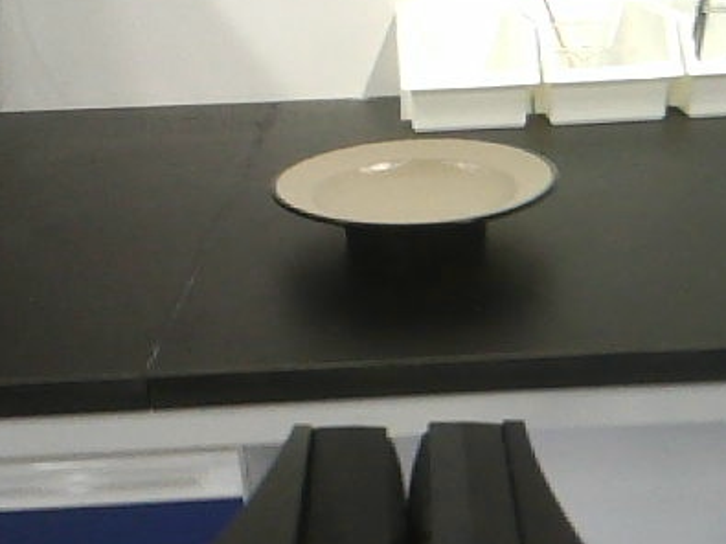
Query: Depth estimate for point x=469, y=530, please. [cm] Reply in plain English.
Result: The distance between the lens and point x=469, y=530 is 9.7 cm.
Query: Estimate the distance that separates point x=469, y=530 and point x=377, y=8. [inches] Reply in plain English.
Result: The segment joining point x=469, y=530 and point x=377, y=8 has a length of 45.8 in.
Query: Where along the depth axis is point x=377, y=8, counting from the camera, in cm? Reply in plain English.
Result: The range from the camera to point x=377, y=8 is 119.8 cm.
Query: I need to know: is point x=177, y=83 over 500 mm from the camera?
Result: Yes.
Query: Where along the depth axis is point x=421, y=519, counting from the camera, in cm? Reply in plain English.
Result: The range from the camera to point x=421, y=519 is 10.1 cm.
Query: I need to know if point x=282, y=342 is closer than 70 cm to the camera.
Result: Yes.
